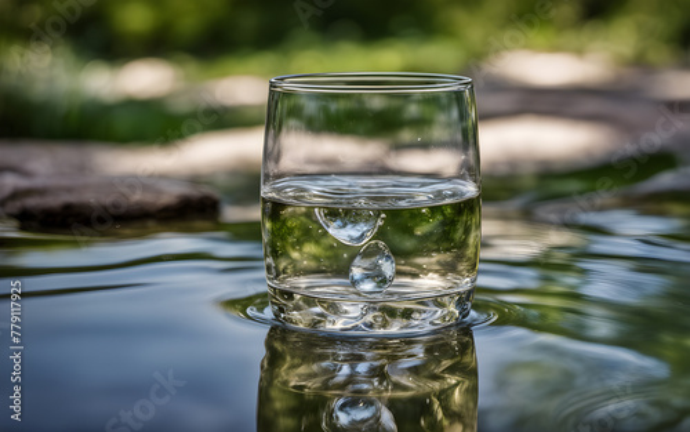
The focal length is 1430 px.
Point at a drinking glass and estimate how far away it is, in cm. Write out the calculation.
Position in the image: (371, 200)
Endpoints: (369, 333), (371, 73)
Apparent size = sqrt((371 - 369)**2 + (333 - 73)**2) = 260 px
Physical size ~ 9.2 cm
Distance = focal length * physical size / apparent size = 1430 * 9.2 / 260 = 50.6 cm
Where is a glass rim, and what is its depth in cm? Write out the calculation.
Position in the image: (370, 82)
Endpoints: (269, 82), (471, 82)
Apparent size = 471 - 269 = 202 px
Physical size ~ 7.7 cm
Distance = focal length * physical size / apparent size = 1430 * 7.7 / 202 = 54.5 cm
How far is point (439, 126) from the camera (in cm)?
51.2
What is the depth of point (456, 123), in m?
0.515
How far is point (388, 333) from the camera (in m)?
0.501
